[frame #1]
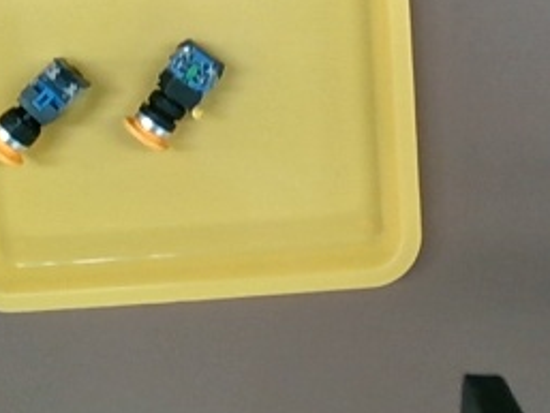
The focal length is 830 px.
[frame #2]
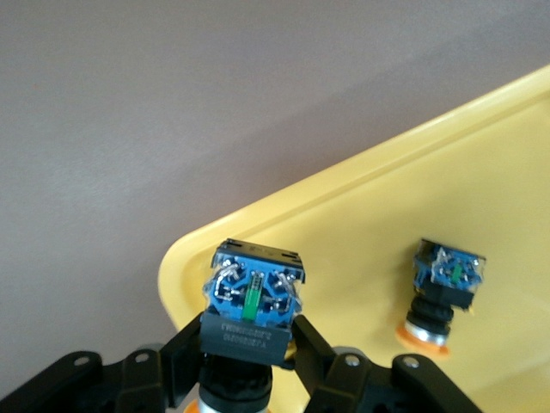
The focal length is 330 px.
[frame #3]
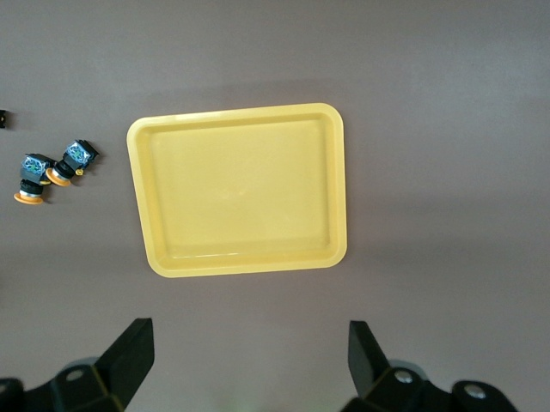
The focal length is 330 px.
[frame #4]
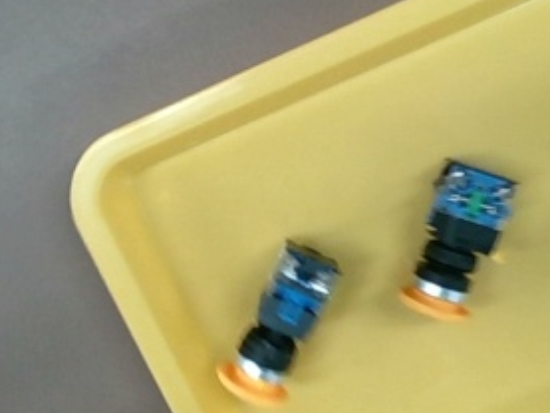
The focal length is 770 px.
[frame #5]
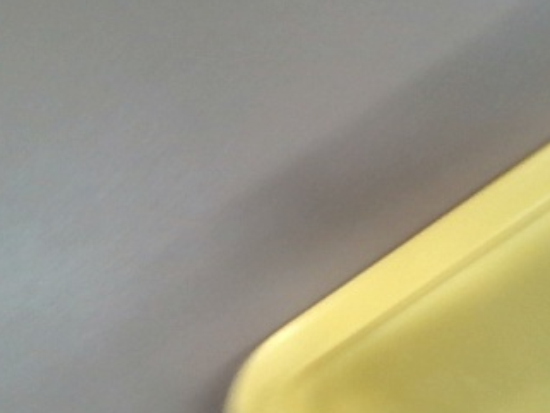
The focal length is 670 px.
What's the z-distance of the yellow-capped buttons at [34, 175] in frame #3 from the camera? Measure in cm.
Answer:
52.7 centimetres
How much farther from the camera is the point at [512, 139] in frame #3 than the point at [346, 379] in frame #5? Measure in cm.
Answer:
30.0 centimetres
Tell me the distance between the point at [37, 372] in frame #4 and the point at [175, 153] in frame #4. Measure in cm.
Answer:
14.8 centimetres
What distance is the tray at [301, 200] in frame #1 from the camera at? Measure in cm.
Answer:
61.6 centimetres
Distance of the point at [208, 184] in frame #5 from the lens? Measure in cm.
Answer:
23.0 centimetres
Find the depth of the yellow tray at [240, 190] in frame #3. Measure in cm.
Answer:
55.4 centimetres
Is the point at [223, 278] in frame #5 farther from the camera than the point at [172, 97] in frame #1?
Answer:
no
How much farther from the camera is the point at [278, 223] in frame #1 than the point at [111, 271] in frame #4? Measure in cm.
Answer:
23.7 centimetres
